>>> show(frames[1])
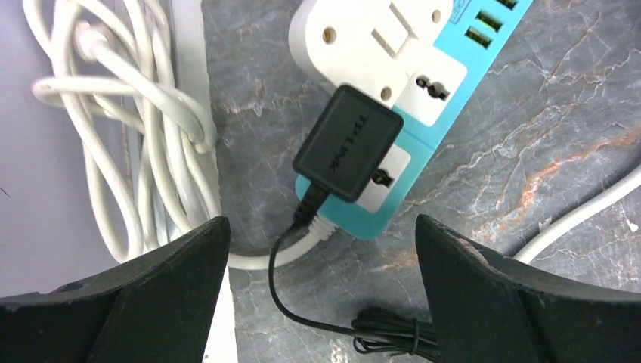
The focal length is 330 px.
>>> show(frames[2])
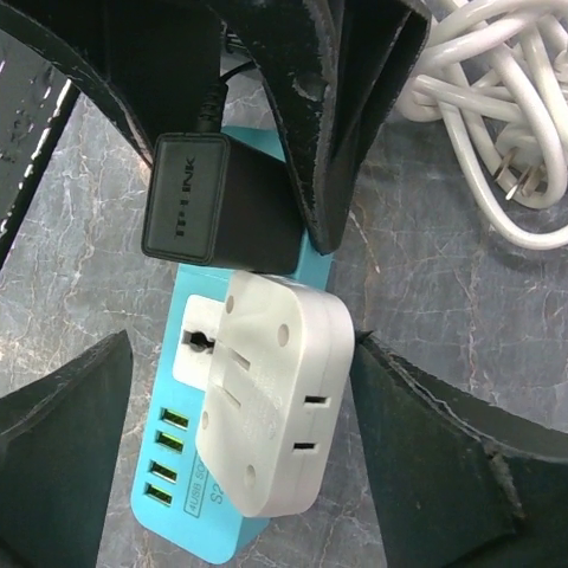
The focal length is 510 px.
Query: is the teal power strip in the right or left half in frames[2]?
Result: left
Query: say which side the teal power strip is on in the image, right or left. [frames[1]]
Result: right
